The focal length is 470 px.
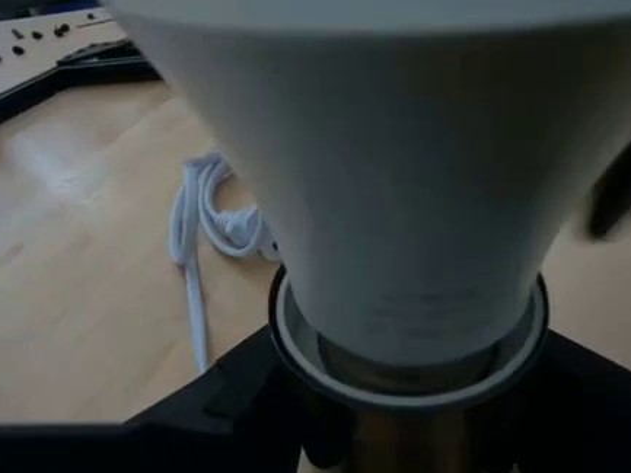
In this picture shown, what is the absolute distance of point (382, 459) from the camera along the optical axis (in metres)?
0.078

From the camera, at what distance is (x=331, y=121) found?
4.2 cm

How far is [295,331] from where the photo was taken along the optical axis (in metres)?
0.078

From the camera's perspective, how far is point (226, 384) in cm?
6.9

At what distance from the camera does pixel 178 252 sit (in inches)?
8.78

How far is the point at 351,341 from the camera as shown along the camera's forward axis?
6.8 cm

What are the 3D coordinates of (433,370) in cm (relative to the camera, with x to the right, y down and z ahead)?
(1.7, 1.9, 6.7)

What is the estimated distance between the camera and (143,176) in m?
0.307

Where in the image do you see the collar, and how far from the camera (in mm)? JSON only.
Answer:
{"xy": [408, 367], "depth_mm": 67}

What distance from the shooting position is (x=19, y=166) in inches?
14.32

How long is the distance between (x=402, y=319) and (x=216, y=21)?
41 mm

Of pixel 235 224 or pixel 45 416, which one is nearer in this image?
pixel 45 416

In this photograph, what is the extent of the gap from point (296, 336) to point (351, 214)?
0.034 meters

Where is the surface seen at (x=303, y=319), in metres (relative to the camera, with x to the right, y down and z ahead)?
(-0.002, 0.014, 0.079)

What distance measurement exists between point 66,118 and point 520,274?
468mm

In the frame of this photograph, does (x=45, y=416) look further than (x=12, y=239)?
No

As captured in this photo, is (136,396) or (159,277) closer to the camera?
(136,396)

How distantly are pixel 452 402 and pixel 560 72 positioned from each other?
4.7cm
